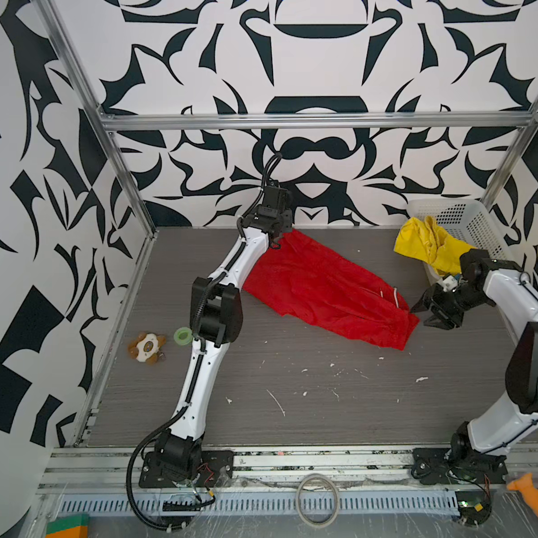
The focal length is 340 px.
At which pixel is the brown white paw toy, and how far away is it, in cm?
(148, 347), 91.2 cm
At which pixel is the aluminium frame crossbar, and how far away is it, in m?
(524, 120), 0.960 m
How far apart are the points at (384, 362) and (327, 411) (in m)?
0.203
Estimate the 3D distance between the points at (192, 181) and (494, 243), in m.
1.009
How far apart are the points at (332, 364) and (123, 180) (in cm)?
87.3
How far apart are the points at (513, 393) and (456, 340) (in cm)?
48.7
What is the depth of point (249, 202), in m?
1.204
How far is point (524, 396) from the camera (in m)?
0.483
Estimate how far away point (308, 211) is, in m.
1.243
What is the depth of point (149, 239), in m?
1.281
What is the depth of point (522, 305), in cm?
55.5
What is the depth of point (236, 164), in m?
1.094
